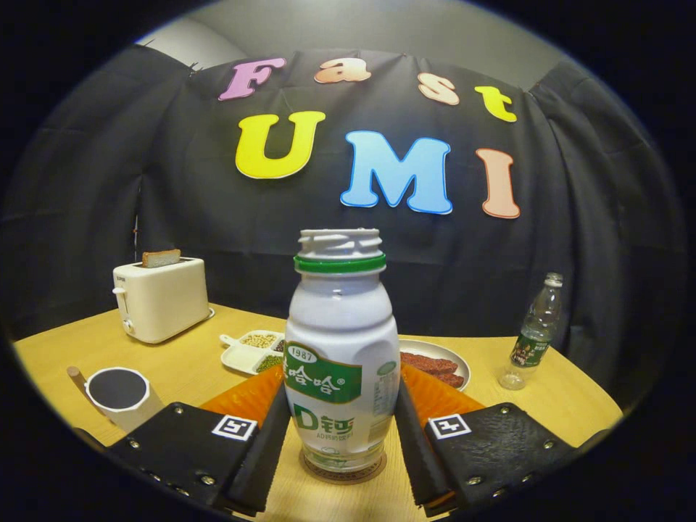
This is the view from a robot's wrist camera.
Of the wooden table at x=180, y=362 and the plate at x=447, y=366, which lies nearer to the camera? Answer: The wooden table
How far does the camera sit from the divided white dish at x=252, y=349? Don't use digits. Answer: Fourteen inches
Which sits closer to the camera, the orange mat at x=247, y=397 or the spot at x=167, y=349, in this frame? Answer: The orange mat at x=247, y=397
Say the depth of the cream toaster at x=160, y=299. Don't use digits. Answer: Thirteen inches
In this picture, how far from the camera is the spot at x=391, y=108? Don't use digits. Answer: Twenty-six inches
